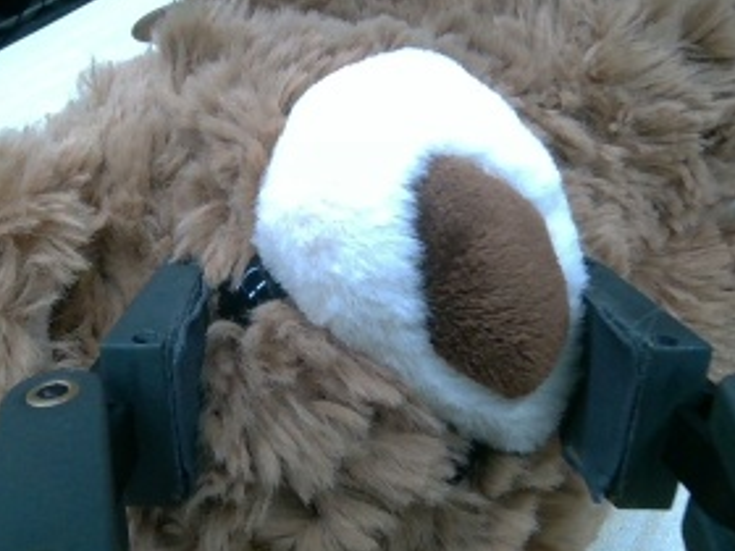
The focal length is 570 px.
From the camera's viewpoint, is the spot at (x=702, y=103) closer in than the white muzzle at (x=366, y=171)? No.
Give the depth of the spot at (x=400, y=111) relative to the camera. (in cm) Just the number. 8.6
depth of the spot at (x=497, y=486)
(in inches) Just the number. 3.5
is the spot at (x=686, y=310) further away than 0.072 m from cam Yes.
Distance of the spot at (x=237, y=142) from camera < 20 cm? Yes.
